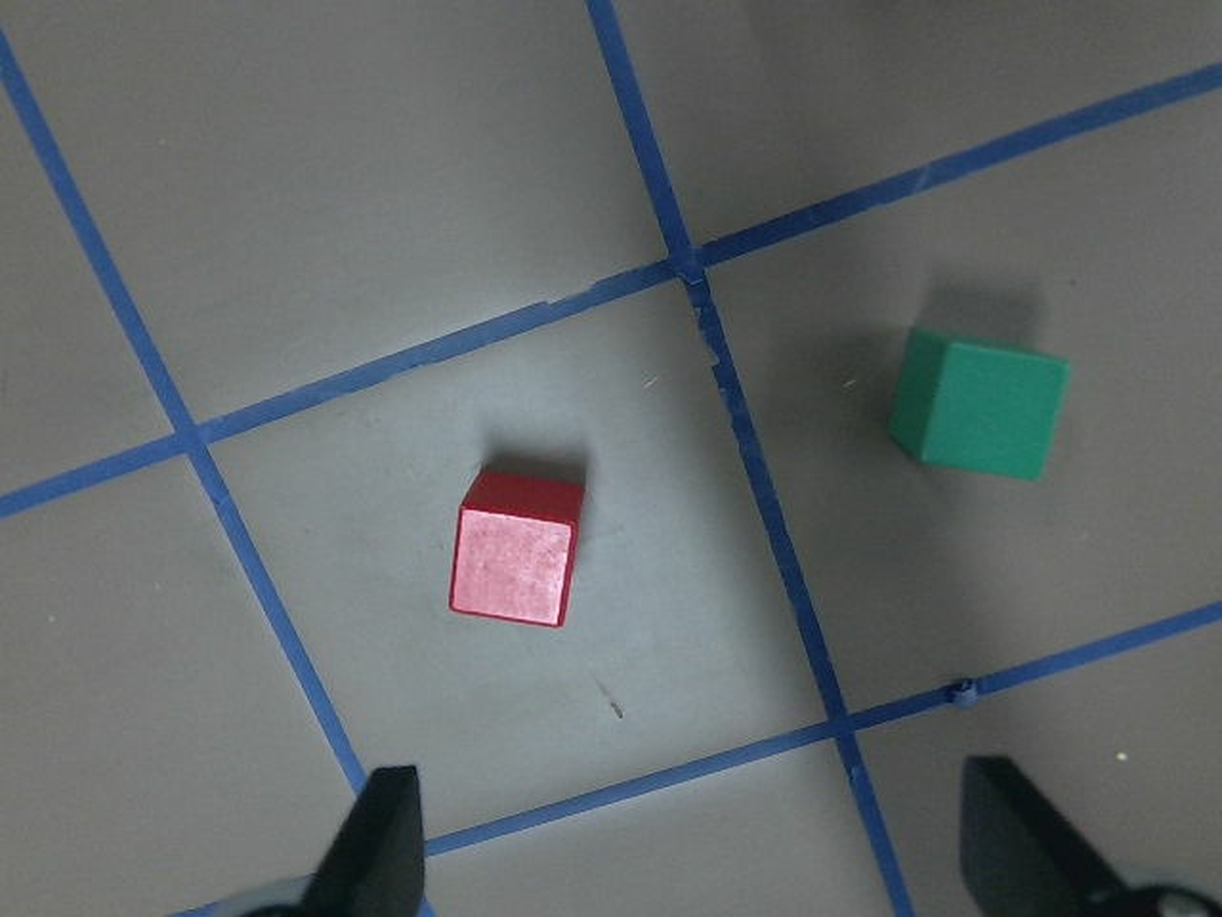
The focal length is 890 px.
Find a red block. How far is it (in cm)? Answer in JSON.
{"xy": [516, 545], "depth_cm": 35.8}
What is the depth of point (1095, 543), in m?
0.410
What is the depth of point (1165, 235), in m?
0.373
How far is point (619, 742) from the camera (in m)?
0.441
